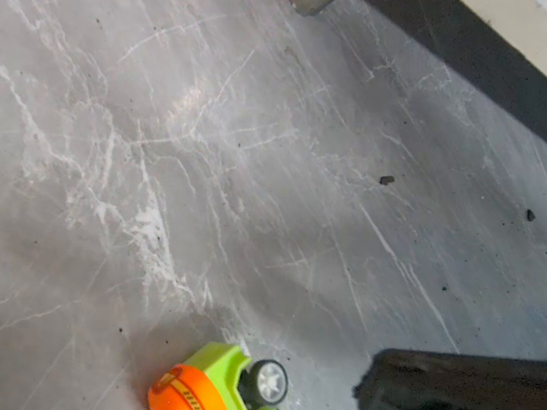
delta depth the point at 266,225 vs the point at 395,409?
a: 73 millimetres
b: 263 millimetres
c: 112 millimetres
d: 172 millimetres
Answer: a
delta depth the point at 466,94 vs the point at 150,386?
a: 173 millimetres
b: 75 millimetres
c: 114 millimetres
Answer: a
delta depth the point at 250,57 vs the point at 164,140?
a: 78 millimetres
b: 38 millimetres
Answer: b
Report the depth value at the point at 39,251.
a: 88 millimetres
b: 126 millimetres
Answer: b
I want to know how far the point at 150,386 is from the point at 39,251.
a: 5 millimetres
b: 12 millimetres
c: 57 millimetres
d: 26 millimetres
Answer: c
